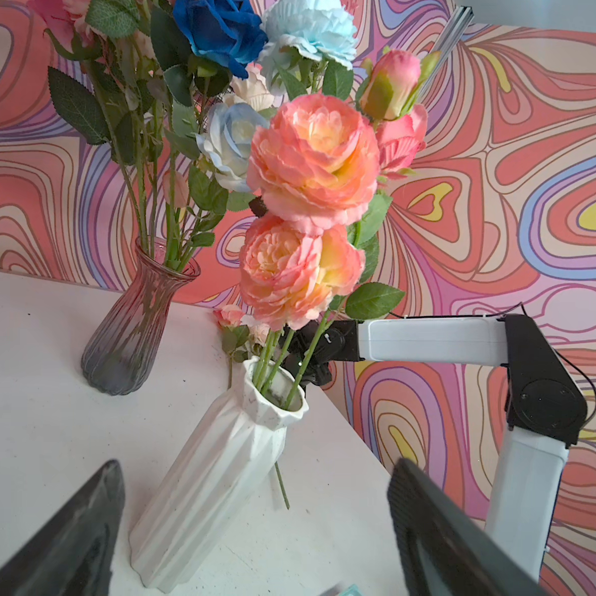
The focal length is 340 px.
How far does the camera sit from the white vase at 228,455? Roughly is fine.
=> ~29 cm.
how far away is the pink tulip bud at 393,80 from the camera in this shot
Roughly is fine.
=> ~17 cm.
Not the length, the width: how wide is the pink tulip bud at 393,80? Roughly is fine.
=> ~2 cm.
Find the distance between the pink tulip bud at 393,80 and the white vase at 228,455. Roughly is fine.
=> ~28 cm.
